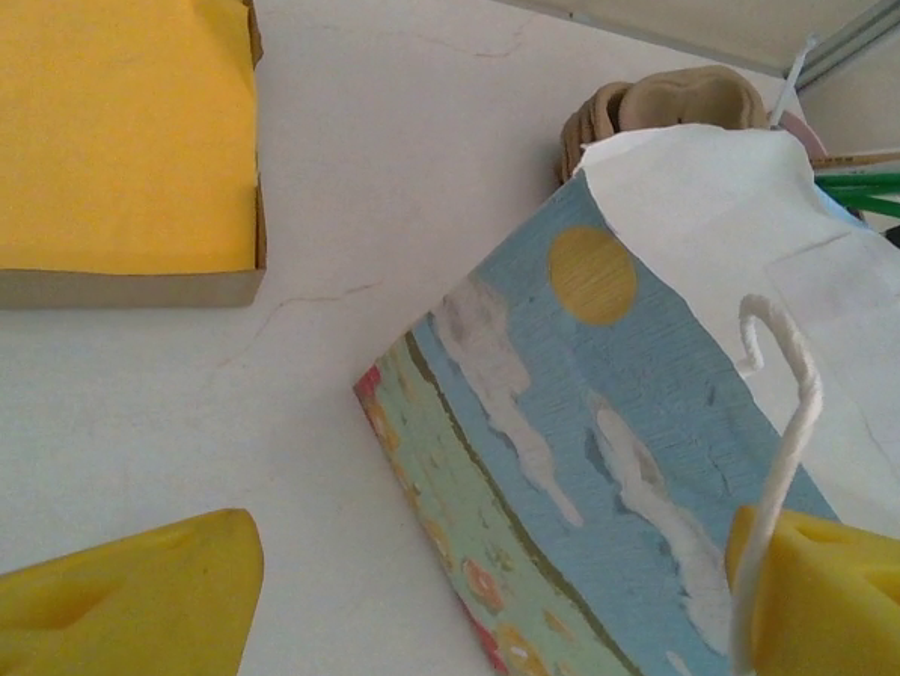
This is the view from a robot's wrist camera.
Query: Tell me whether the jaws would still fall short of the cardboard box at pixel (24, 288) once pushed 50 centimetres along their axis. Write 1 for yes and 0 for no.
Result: 0
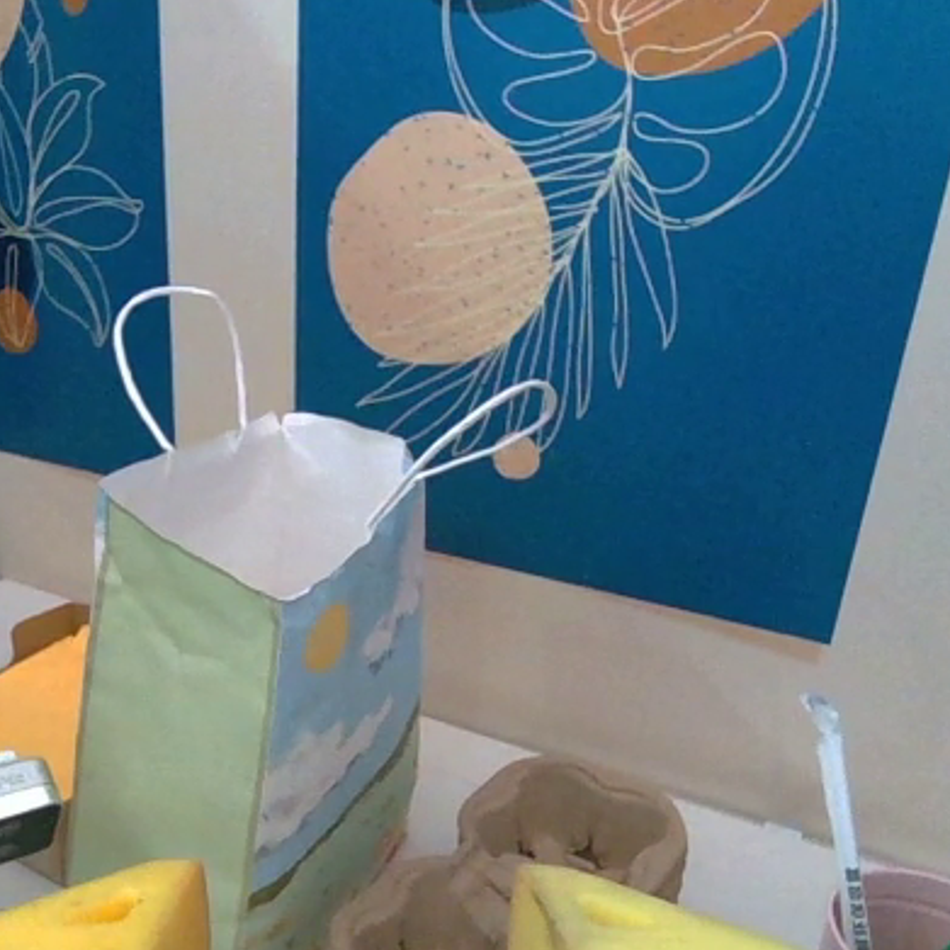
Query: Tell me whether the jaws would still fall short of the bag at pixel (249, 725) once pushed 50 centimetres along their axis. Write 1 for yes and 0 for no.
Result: 0
